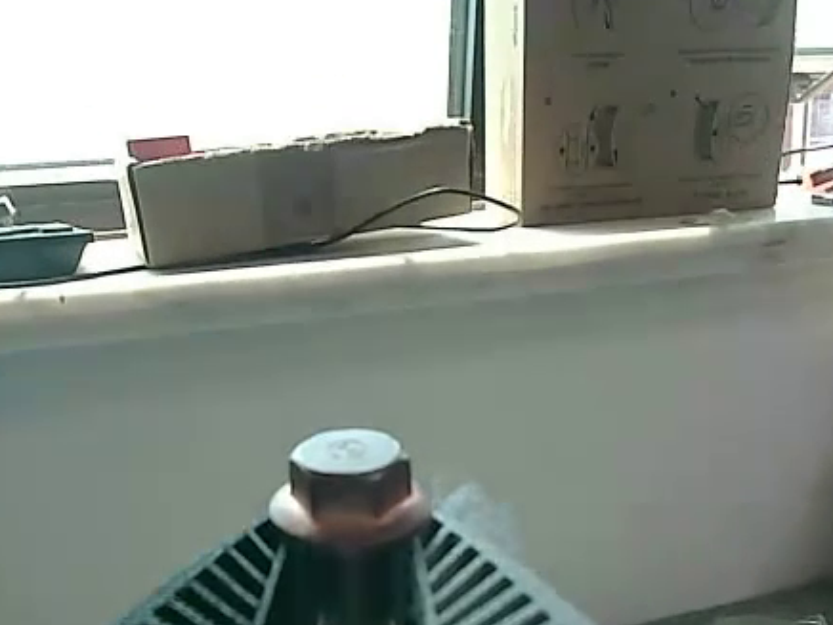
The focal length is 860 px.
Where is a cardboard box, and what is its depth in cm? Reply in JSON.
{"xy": [642, 35], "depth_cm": 52.9}
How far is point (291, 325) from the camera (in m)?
0.470
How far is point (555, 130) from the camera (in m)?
0.530
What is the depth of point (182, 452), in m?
0.469
